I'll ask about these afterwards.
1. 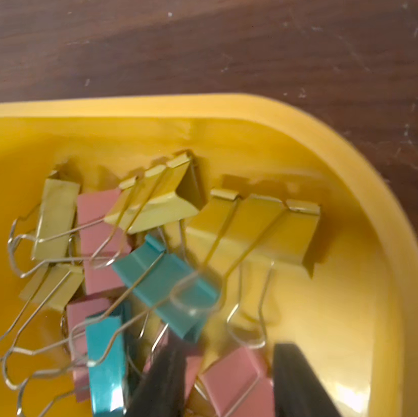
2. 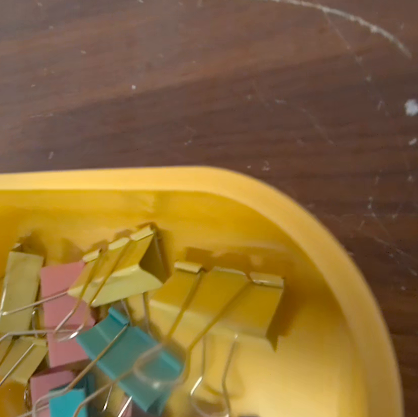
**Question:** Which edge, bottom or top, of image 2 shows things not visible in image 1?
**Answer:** top

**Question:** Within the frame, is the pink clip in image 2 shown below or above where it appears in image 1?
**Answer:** below

